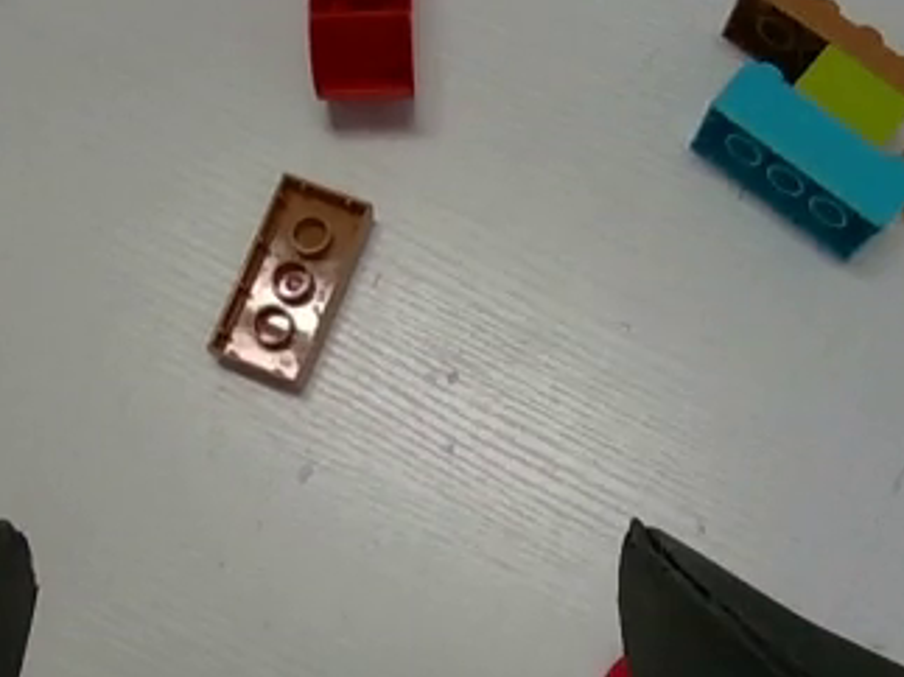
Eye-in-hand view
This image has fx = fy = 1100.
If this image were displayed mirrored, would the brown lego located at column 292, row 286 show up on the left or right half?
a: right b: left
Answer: a
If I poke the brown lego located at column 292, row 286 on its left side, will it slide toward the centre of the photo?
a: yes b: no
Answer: a
